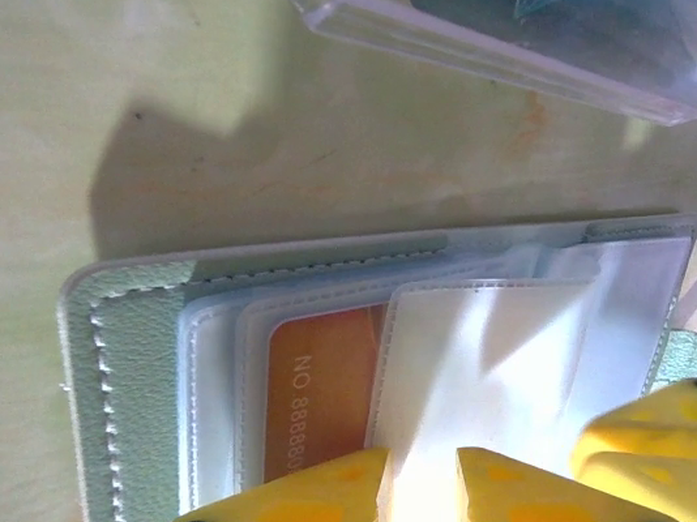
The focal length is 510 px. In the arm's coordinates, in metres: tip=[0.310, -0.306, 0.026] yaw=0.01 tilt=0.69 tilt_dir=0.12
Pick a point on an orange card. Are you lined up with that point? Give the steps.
Orange card: pixel (320, 398)
Where the gripper would land if lowered straight down: (416, 434)
Gap right in the picture: about -0.019 m
Gap up in the picture: about 0.017 m
Picture right, in the arm's axes = (cos(yaw), sin(yaw)) = (cos(0.01), sin(0.01)) = (1.000, 0.010)
Picture up, in the arm's axes = (-sin(yaw), cos(yaw)) = (-0.010, 1.000)
Move = gap right * picture right + gap up * picture up = -0.019 * (1.000, 0.010) + 0.017 * (-0.010, 1.000) = (-0.019, 0.017) m
Goal = tip + move = (0.310, -0.306) + (-0.019, 0.017) = (0.291, -0.289) m
Distance to move = sqrt((-0.019)^2 + 0.017^2) = 0.025 m
Lined up (within 0.02 m)? 0.025 >= 0.02, so no
